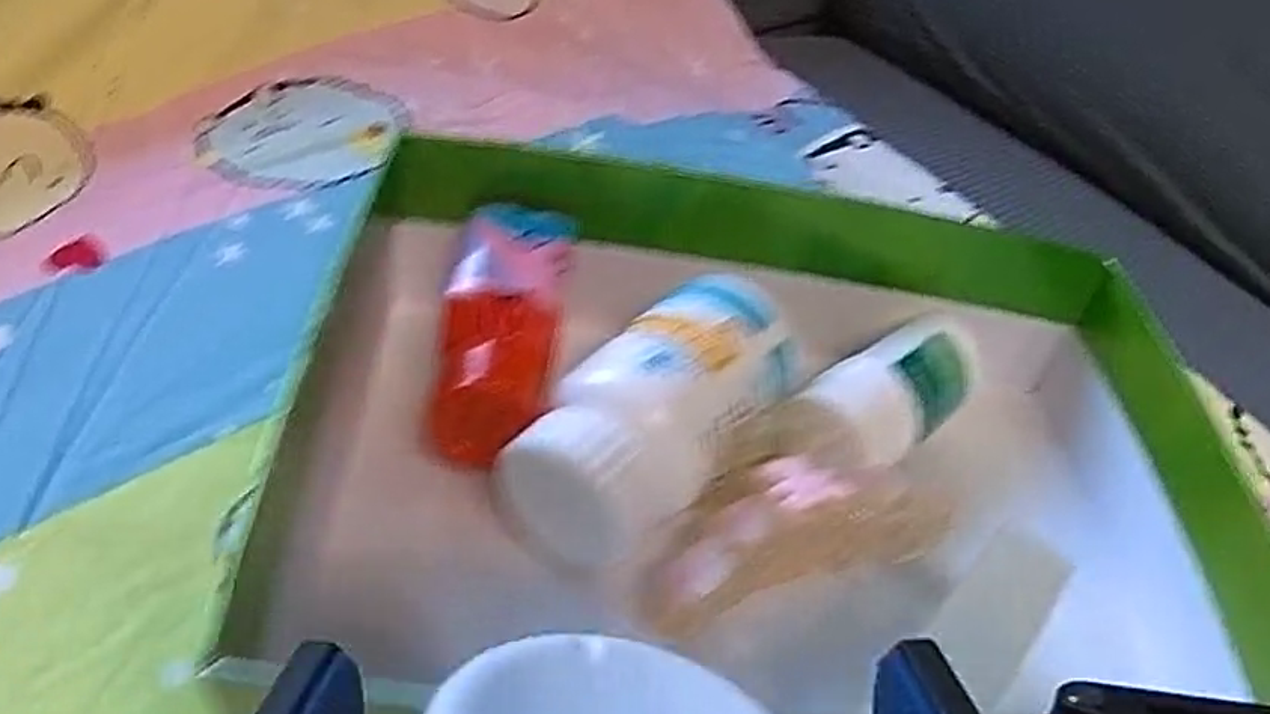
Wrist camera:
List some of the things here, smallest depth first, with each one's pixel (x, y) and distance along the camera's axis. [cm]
clear plastic bag: [775, 520], 24.6 cm
red bottle: [502, 321], 26.4 cm

